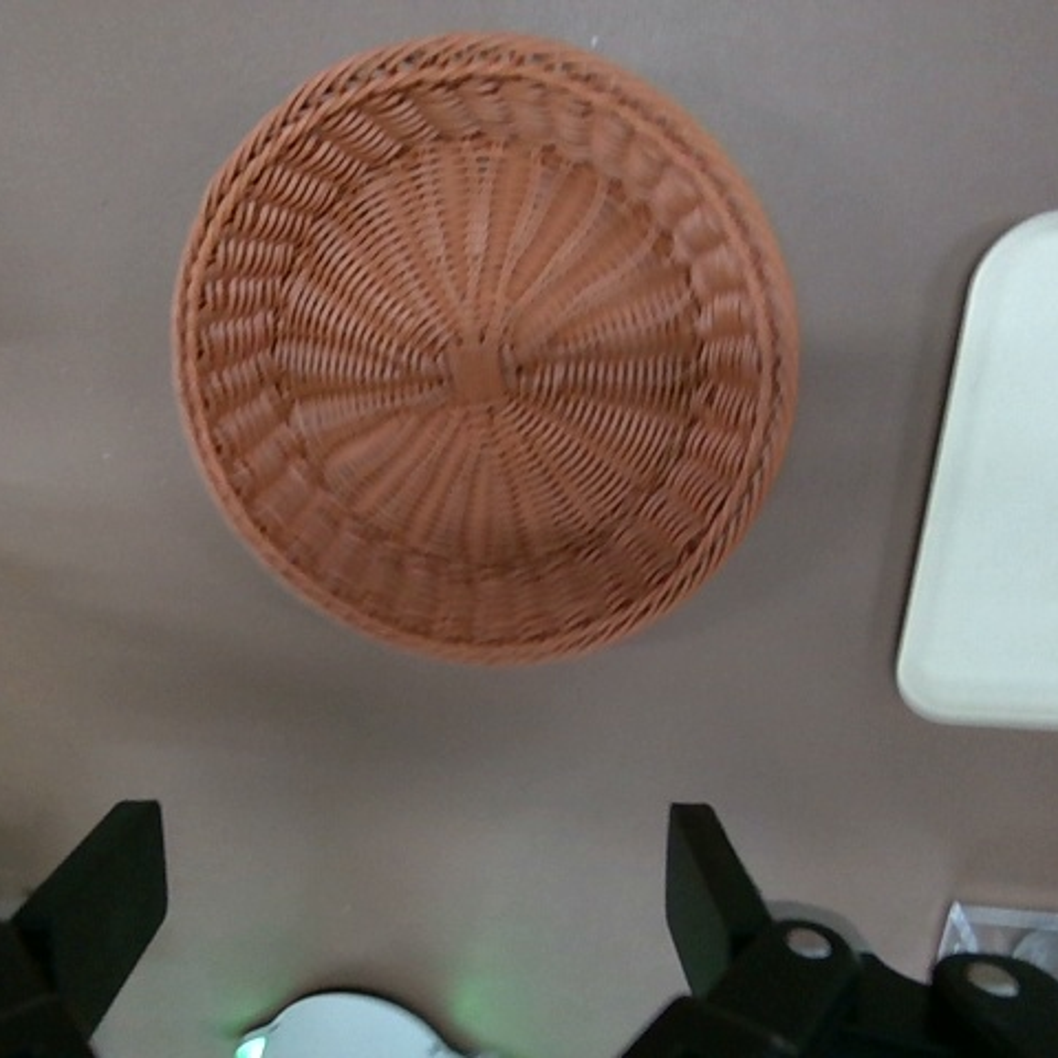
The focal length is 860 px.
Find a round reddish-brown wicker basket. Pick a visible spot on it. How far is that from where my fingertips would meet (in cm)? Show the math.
Where the fingertips would meet: at (423, 814), depth ≈ 16.3 cm
Round reddish-brown wicker basket: at (488, 342), depth ≈ 42.5 cm
Forward = object depth - fingertip depth = 42.5 - 16.3 = 26.2 cm
Right of the fingertips ≈ 1.3 cm
Down from the fingertips ≈ -15.1 cm
Straight-line distance = √(forward² + right² + down²) = √(26.2² + 1.3² + (-15.1)²) = 30.3 cm
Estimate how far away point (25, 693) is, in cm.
57.8
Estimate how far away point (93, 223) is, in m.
0.448
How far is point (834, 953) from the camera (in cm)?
10.1
